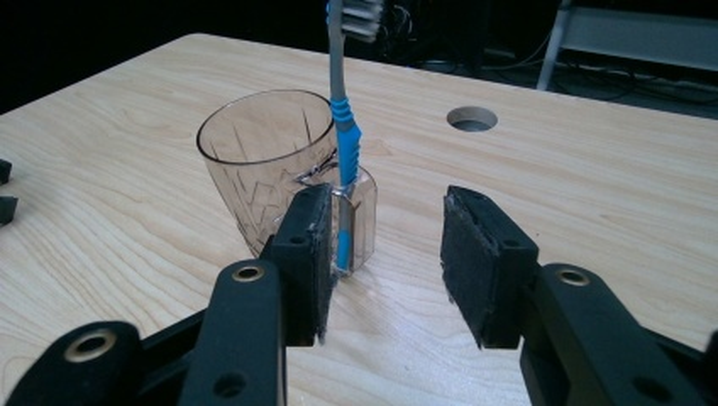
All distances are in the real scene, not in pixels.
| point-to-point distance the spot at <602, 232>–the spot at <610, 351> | 24cm |
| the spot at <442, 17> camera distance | 189cm |
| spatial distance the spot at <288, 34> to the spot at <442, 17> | 82cm |
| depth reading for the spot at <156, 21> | 113cm |
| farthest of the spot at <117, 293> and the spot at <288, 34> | the spot at <288, 34> |
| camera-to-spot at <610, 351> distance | 5cm |
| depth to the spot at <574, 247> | 25cm |
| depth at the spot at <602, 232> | 25cm |
